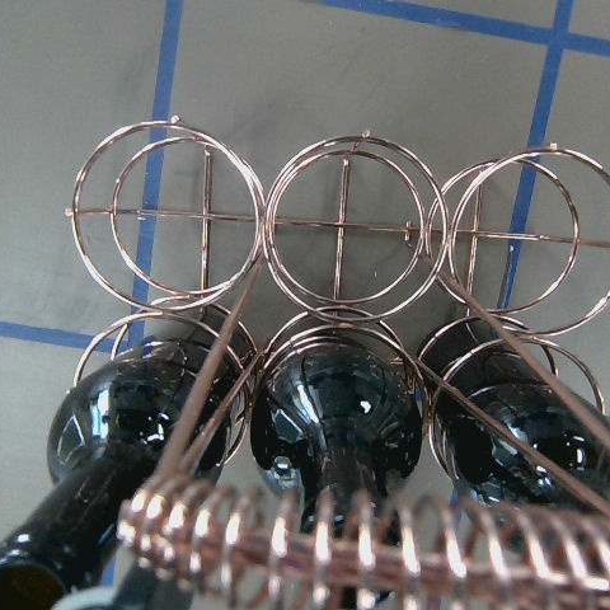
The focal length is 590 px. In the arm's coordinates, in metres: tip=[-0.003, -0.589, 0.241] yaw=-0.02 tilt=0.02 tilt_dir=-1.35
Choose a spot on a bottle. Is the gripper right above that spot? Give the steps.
Bottle: pixel (487, 470)
Going straight down, the gripper lands at: (363, 520)
Offset right in the image ≈ 0.057 m
Offset up in the image ≈ -0.021 m (measured in the arm's xy plane; from this camera angle, the point appears above the landing spot)
Image right, in the arm's axes = (cos(yaw), sin(yaw)) = (cos(-0.02), sin(-0.02)) = (1.000, -0.020)
Image up, in the arm's axes = (-sin(yaw), cos(yaw)) = (0.020, 1.000)
Move = offset right · image right + offset up · image up = 0.057 · (1.000, -0.020) + (-0.021) · (0.020, 1.000) = (0.057, -0.022) m
Goal = tip + move = (-0.003, -0.589) + (0.057, -0.022) = (0.054, -0.611) m
Length of the move = √(0.057² + (-0.022)²) = 0.061 m
Lined up (within 0.02 m)? 0.061 ≥ 0.02, so no
